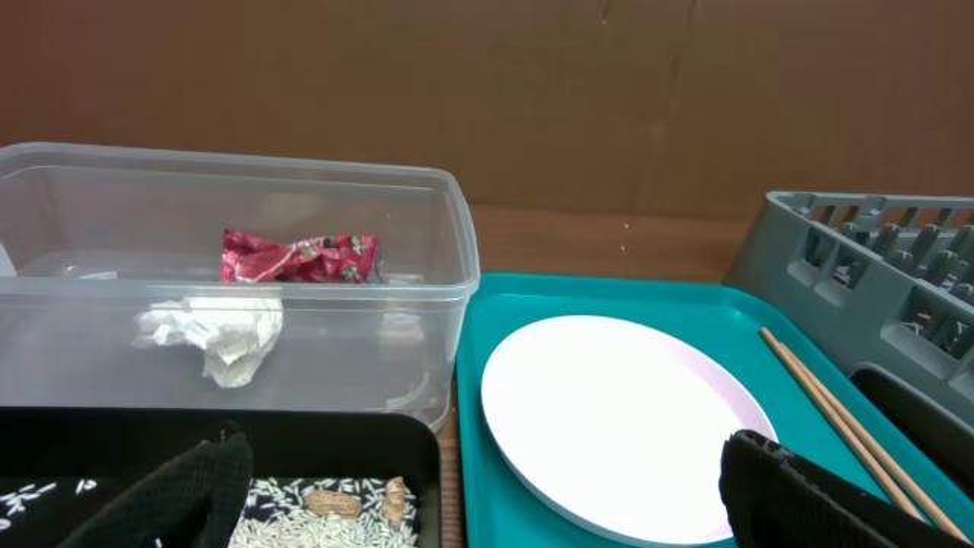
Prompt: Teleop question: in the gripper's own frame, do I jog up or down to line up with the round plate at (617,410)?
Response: down

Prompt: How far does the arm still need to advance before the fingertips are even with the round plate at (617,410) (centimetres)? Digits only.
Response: 18.8

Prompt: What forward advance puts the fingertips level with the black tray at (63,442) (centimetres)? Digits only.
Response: 10.7

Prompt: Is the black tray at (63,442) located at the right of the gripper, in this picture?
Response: No

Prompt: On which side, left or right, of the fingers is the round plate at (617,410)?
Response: right

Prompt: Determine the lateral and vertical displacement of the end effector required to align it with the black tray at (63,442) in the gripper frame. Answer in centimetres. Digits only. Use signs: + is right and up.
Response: [-20.6, -10.6]

